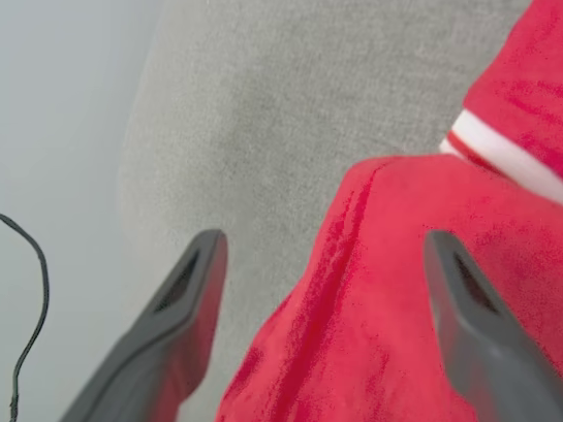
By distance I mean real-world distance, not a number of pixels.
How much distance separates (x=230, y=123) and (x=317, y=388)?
0.228m

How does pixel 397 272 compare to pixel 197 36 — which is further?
pixel 197 36

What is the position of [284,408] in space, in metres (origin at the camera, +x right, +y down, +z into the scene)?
(0.001, 0.055, 0.139)

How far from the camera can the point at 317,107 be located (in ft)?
0.838

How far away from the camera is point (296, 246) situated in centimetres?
25.5

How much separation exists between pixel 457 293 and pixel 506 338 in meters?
0.012

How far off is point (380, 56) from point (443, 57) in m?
0.036

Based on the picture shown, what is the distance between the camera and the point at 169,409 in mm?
80

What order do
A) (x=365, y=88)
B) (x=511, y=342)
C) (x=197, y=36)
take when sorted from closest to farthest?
(x=511, y=342) < (x=365, y=88) < (x=197, y=36)

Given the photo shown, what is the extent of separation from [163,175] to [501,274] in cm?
34.6

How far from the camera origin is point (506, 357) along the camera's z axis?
0.238ft

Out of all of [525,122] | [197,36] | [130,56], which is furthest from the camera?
[130,56]

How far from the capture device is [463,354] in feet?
0.266

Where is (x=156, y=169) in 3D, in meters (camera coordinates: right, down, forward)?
(-0.106, -0.036, 0.445)

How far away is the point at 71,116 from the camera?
2.166 feet

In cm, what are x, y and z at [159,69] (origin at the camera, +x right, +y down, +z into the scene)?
(-11.5, -13.5, 49.4)

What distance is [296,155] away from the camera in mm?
265

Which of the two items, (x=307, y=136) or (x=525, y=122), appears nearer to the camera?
(x=525, y=122)

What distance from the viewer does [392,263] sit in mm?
138

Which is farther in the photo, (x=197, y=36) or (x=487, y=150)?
(x=197, y=36)

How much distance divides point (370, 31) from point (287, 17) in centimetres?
8.3

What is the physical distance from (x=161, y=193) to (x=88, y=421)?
368 mm

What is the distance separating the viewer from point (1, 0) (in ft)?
1.899
